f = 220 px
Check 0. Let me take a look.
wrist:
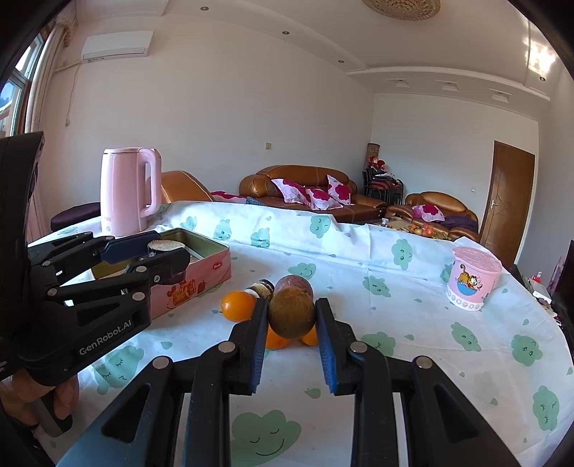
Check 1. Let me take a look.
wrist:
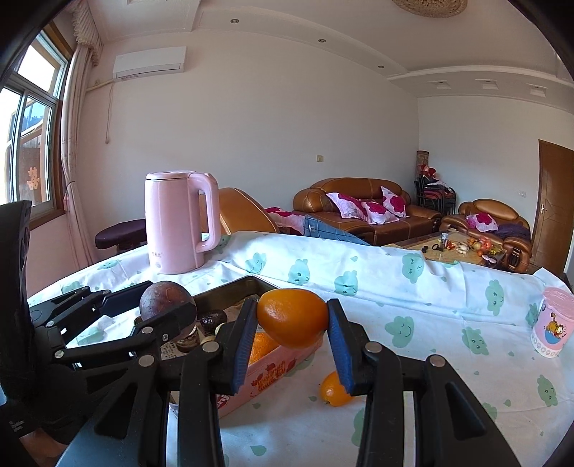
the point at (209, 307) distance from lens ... 0.30m
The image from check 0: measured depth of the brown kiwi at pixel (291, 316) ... 0.11m
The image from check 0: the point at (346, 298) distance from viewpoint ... 0.30m
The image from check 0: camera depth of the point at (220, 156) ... 2.30m
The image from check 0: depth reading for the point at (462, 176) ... 2.83m
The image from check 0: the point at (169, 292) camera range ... 0.23m
